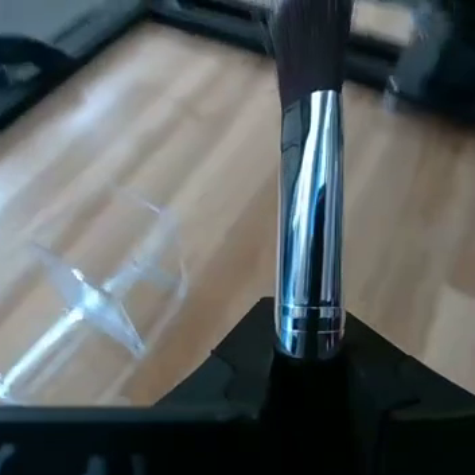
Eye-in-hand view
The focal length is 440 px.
The span of the silver ferrule at [308, 315] along its longest direction is 0.046 metres.
A grasp on the silver ferrule at [308, 315] requires a jaw opening of about 0.011 metres.
